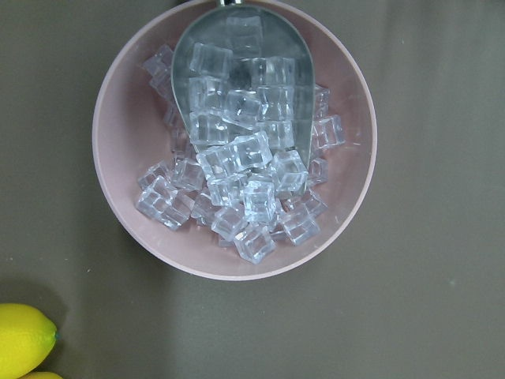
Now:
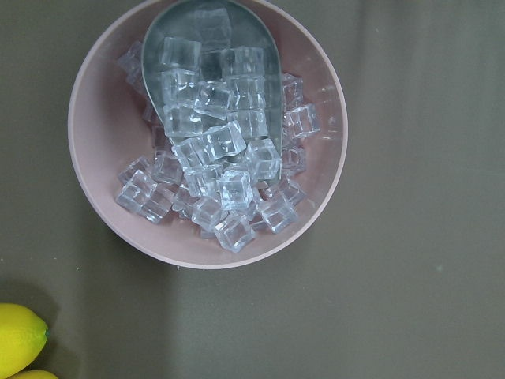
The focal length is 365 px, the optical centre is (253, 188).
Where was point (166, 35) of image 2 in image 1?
[197, 41]
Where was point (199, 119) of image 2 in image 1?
[225, 127]
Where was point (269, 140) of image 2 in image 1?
[295, 151]
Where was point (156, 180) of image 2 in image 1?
[176, 186]
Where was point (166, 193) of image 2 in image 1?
[186, 200]
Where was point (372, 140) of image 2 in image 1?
[391, 153]
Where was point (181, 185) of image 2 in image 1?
[201, 193]
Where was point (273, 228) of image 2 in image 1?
[294, 240]
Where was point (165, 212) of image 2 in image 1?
[184, 219]
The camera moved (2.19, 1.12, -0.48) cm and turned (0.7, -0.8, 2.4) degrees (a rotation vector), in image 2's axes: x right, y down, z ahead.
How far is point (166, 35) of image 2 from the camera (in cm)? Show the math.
Match in image 1: (197, 41)
Lens distortion: small
Without the rotation = (197, 41) rotated by (-0.7, 0.8, -2.4) degrees = (196, 49)
Shift in x = 196 - 166 = 30 px
Pixels from centre = 196 - 253 = -57 px
Depth = (focal length × move right - pixels from centre × move ahead) / shift = (365 × 2.19 - (-57) × (-0.48)) / 30 = (799.35 - 27.36) / 30 = 771.99 / 30 = 25.7 cm
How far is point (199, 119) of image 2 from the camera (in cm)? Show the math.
Match in image 1: (225, 127)
Lens distortion: small
Without the rotation = (225, 127) rotated by (-0.7, 0.8, -2.4) degrees = (228, 133)
Shift in x = 228 - 199 = 29 px
Pixels from centre = 228 - 253 = -25 px
Depth = (focal length × move right - pixels from centre × move ahead) / shift = (365 × 2.19 - (-25) × (-0.48)) / 29 = (799.35 - 12) / 29 = 787.35 / 29 = 27.2 cm
